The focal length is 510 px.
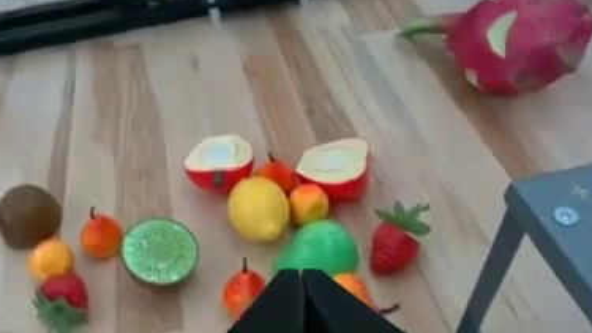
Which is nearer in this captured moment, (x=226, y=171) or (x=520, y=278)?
(x=520, y=278)

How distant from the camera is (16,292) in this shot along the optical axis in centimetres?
34.9

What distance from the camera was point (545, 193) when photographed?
219mm

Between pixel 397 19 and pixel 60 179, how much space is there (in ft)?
1.270

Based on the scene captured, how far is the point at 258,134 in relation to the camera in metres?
0.459

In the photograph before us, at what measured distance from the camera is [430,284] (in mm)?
345

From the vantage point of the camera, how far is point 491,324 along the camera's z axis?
1.060 ft

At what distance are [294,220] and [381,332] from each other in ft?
0.982

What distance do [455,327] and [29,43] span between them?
1.777 ft

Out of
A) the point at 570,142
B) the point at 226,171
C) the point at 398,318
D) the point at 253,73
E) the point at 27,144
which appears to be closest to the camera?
the point at 398,318

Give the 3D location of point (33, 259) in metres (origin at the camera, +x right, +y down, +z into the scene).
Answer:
(-0.181, 0.064, 0.338)

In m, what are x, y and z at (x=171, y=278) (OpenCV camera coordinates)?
(-0.081, 0.073, 0.325)

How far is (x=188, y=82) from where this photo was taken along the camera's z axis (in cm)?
52.1

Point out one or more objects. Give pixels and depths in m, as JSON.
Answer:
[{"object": "green fruit", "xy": [318, 246], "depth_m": 0.344}, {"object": "lemon", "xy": [259, 209], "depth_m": 0.354}, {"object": "brown fruit", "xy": [27, 213], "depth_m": 0.370}]

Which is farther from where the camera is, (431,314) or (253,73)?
(253,73)

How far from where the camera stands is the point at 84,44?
586mm

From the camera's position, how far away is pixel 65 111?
49.8cm

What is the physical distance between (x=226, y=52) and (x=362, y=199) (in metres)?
0.247
